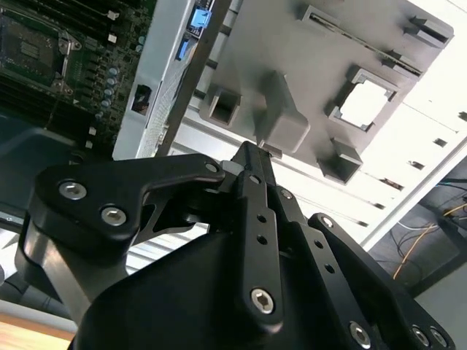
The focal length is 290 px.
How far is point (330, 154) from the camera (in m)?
0.385
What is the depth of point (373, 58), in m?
0.318
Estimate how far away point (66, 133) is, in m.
0.366
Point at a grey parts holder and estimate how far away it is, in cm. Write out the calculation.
Pixel: (315, 41)
Edge pixels: (234, 27), (399, 103)
Apparent size = sqrt((399 - 234)^2 + (103 - 27)^2) = 182 px
Physical size ≈ 21.4 cm
Distance = focal length * physical size / apparent size = 290 * 21.4 / 182 = 34.1 cm
